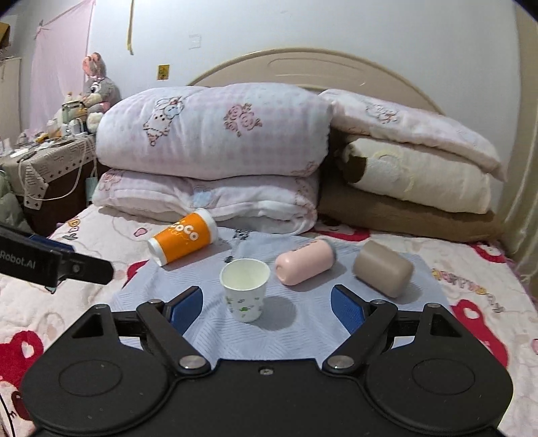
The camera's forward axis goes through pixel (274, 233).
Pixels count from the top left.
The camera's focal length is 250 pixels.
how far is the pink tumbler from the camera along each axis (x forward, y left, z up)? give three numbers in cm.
(41.1, -4.8, -5.6)
